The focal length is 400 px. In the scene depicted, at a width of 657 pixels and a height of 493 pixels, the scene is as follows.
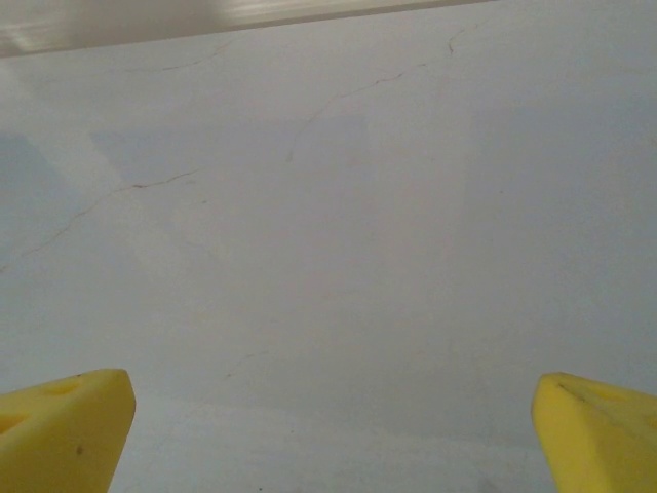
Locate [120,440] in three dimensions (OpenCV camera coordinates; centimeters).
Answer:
(-4.6, 4.4, 9.0)

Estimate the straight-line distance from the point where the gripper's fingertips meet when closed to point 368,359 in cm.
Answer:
7.8

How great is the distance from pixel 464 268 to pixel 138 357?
16.0cm

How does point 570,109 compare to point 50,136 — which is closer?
point 570,109

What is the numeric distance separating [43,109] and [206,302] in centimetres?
31.7

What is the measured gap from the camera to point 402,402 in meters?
0.156

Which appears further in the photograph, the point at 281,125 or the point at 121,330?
the point at 281,125

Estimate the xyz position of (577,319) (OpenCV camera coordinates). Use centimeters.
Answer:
(10.2, 3.0, 16.3)

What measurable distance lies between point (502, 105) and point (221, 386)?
23.5cm

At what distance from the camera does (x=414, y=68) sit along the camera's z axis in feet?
0.996

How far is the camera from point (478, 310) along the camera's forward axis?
0.174m

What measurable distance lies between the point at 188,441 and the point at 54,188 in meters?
0.229

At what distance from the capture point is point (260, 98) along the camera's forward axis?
0.317 metres

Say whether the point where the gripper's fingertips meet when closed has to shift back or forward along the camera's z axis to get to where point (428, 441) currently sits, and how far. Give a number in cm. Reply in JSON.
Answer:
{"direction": "forward", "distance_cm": 5.2}

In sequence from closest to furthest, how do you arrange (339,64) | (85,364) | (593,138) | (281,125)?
(85,364) → (593,138) → (281,125) → (339,64)

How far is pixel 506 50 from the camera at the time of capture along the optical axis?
295 millimetres

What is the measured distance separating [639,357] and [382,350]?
0.315ft

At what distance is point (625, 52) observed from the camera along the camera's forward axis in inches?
10.56

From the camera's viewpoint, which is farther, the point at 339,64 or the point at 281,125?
the point at 339,64

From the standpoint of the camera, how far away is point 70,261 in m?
0.241

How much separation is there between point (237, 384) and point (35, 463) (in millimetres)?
111

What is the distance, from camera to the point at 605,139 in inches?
8.79

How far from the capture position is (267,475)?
0.149m

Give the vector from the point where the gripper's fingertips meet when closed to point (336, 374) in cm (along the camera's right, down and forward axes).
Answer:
(0.3, 2.0, 7.4)

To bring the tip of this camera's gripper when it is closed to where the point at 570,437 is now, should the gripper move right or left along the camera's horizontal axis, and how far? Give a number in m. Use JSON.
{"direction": "right", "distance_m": 0.048}

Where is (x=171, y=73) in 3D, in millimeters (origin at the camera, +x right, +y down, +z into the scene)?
(-145, -162, 375)

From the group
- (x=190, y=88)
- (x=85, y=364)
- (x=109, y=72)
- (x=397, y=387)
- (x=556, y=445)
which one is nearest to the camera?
(x=556, y=445)
